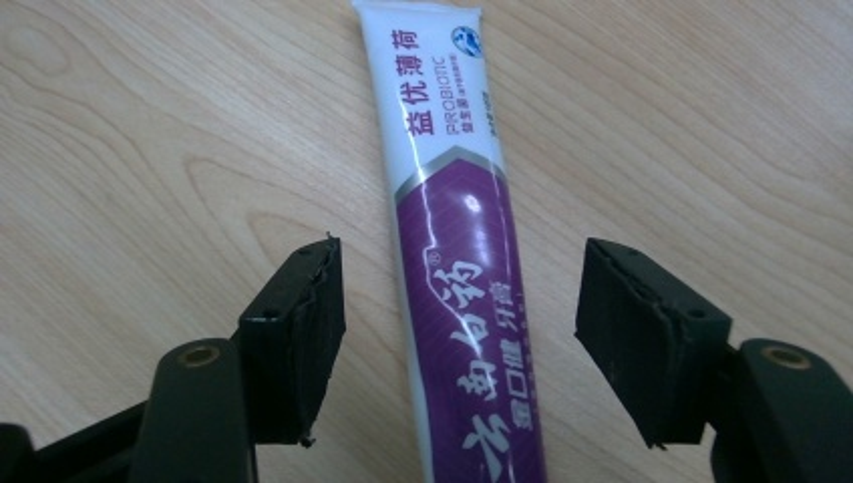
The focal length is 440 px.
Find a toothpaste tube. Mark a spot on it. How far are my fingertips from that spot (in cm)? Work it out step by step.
Where the fingertips would meet: pixel (460, 266), depth: about 11.2 cm
Toothpaste tube: pixel (463, 296), depth: about 11.6 cm
Ahead = object depth - fingertip depth = 11.6 - 11.2 = 0.4 cm
Right of the fingertips: about 0.1 cm
Down from the fingertips: about 0.8 cm
Straight-line distance = sqrt(ahead^2 + right^2 + down^2) = sqrt(0.4^2 + 0.1^2 + 0.8^2) = 0.9 cm
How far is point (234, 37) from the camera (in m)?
0.153
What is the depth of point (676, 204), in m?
0.150
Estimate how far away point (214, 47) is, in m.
0.151
